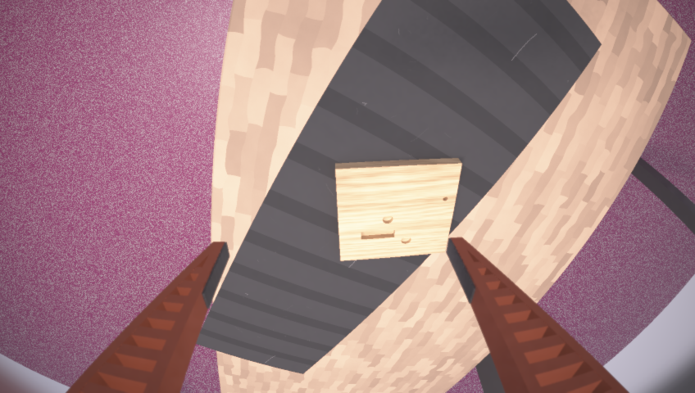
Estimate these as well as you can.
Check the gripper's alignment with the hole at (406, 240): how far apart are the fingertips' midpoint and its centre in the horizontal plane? 19 cm
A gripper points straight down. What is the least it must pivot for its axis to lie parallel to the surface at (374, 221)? 90 degrees
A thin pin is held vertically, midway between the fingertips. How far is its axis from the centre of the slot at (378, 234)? 16 cm
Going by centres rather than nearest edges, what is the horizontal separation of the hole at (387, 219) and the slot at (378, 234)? 2 cm
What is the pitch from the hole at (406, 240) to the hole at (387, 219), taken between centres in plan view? 4 cm
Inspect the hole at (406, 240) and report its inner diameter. 1 cm
